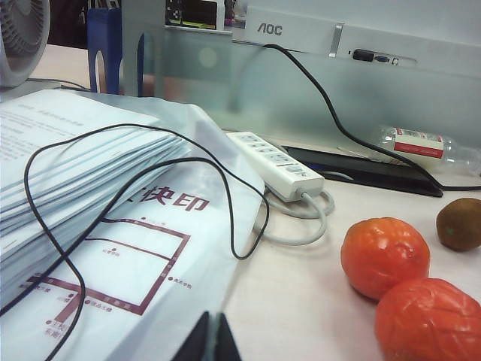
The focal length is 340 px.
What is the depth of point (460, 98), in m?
0.601
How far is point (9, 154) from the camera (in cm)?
32.8
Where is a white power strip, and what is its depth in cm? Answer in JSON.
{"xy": [274, 165], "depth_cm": 46.7}
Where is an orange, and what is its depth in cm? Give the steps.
Location: (385, 256)
Edges: (345, 273), (420, 234)
Apparent size = √((420 − 345)² + (273 − 234)²) = 85 px
True size ≈ 7.6 cm
Distance = focal length × true size ÷ apparent size = 340 × 7.6 ÷ 85 = 30.4 cm
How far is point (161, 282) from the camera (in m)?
0.281
